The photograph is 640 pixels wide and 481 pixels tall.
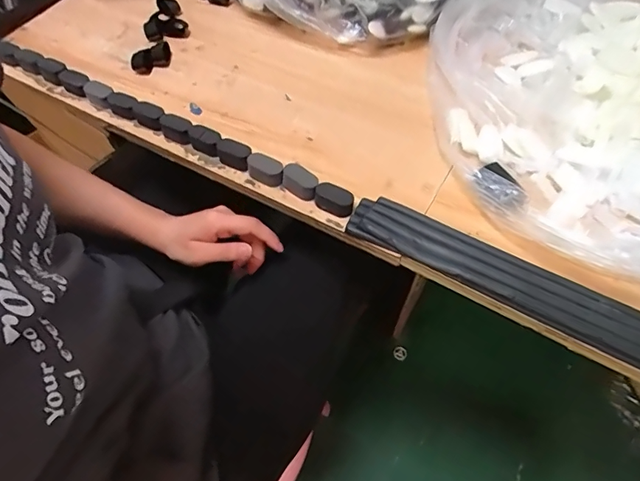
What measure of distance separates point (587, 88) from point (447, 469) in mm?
865

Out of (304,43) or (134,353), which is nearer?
(134,353)

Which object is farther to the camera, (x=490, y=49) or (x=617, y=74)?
(x=490, y=49)

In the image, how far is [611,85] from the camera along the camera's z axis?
50.4 cm

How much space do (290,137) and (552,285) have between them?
289mm

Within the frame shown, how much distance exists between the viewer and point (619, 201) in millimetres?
436

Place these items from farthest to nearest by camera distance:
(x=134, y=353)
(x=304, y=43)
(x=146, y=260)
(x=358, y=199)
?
(x=304, y=43) → (x=146, y=260) → (x=358, y=199) → (x=134, y=353)

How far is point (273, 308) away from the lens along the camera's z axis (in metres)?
0.533

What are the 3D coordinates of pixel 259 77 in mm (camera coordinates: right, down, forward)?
(-76, -202, 549)

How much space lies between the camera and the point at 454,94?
506 millimetres

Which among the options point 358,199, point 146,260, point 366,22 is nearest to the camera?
point 358,199

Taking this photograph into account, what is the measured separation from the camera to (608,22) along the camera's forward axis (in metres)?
0.586

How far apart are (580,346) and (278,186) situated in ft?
0.968

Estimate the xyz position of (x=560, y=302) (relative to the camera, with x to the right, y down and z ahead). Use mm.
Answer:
(193, 50, 354)

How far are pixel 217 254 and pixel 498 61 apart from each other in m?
0.427

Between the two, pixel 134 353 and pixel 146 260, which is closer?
pixel 134 353

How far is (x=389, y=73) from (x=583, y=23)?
275 mm

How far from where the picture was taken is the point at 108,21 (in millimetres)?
610

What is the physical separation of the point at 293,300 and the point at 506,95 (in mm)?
338

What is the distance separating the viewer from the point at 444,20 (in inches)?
21.84

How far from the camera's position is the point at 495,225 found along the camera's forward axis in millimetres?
409

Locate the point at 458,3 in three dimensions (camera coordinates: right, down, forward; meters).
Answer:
(0.182, -0.311, 0.578)

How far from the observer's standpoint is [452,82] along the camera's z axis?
1.715ft
